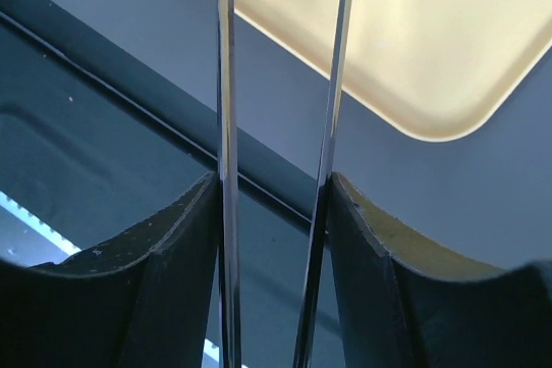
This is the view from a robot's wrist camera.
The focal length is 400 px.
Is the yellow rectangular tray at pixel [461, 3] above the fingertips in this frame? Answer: yes
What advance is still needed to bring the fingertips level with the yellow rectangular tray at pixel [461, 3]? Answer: 11.6 centimeters
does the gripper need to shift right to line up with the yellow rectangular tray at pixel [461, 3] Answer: yes
